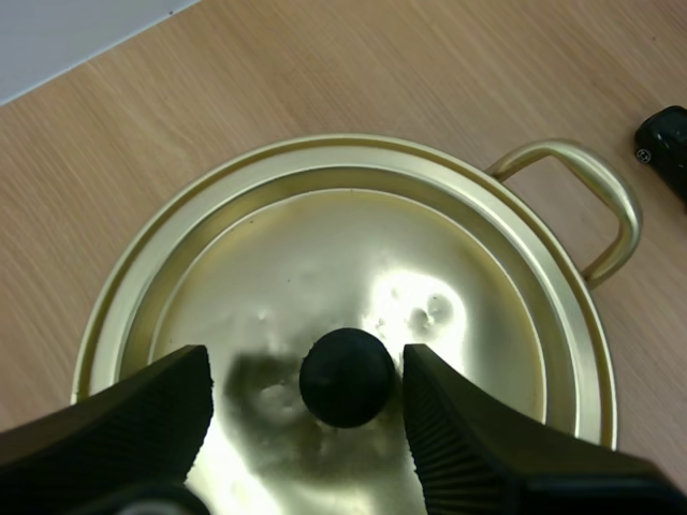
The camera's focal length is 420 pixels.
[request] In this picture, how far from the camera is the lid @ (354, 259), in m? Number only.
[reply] 0.147
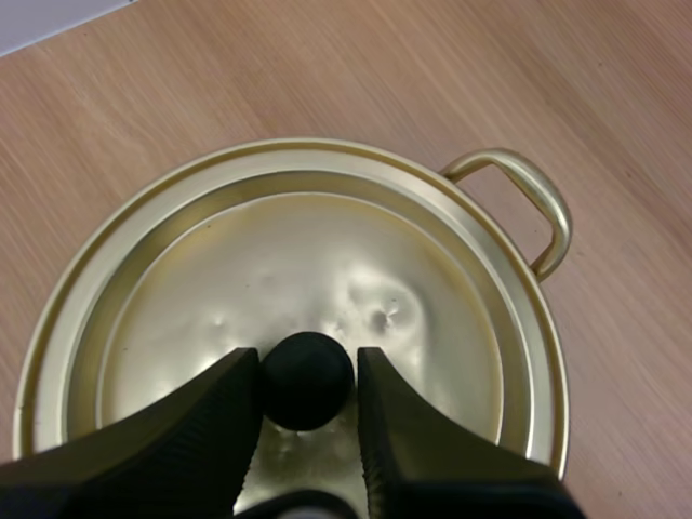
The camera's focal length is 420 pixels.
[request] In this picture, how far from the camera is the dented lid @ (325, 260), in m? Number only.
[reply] 0.150
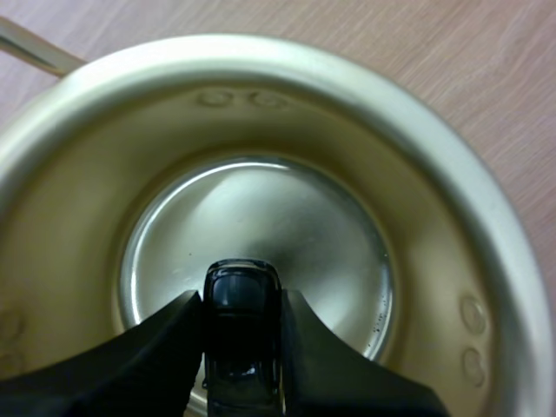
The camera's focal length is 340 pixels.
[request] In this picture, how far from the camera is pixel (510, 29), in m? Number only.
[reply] 0.140
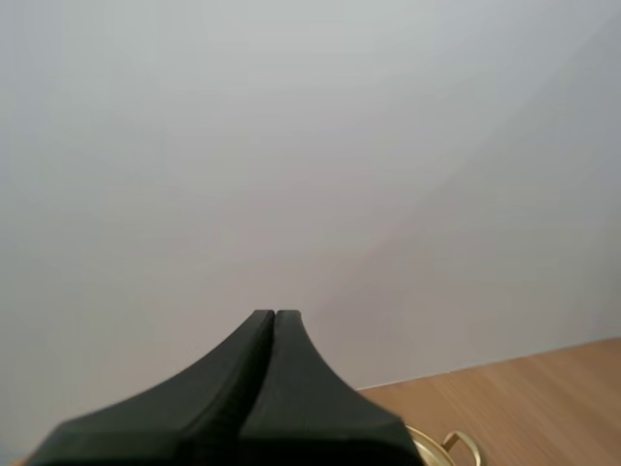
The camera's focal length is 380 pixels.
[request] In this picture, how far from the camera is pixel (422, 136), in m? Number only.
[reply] 0.497
